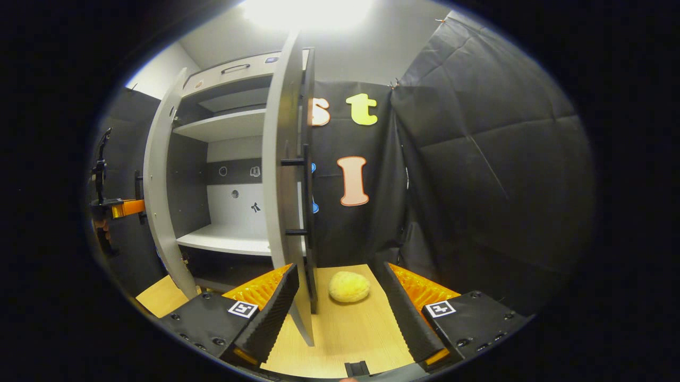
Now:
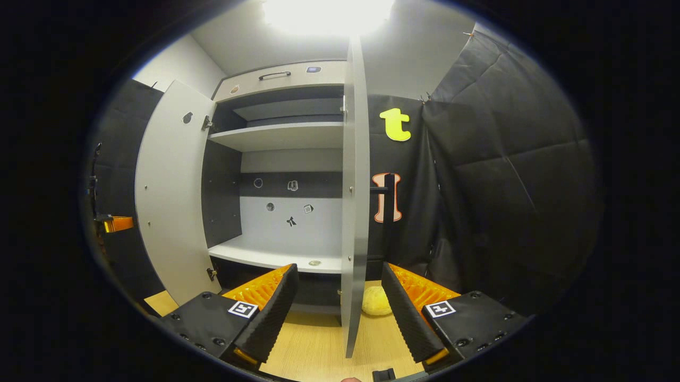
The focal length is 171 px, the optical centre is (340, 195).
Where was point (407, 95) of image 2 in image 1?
[377, 81]
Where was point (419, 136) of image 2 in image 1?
[386, 120]
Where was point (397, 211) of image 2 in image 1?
[363, 195]
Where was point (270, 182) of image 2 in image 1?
[234, 170]
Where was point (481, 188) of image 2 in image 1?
[446, 169]
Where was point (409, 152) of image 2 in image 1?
[376, 136]
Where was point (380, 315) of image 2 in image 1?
[350, 302]
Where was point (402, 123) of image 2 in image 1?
[369, 107]
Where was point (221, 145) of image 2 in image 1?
[187, 137]
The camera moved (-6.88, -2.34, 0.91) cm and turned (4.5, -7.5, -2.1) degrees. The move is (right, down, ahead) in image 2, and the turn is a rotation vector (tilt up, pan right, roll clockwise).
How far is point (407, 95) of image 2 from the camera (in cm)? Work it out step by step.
Match in image 1: (377, 81)
Lens distortion: too large to triangulate
Estimated depth ≈ 103.3 cm
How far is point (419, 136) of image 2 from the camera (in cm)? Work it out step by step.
Match in image 1: (386, 120)
Lens distortion: too large to triangulate
Estimated depth ≈ 101.3 cm
